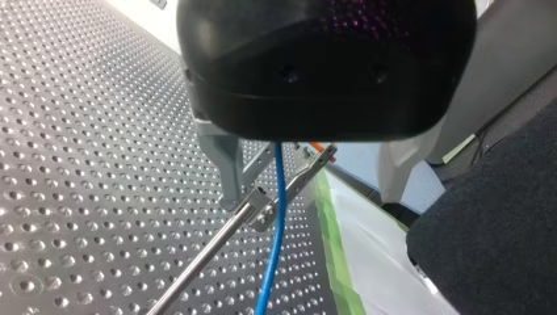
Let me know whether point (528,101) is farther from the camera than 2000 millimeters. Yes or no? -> No
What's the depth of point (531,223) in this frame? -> 725 millimeters
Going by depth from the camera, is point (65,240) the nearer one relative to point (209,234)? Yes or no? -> Yes
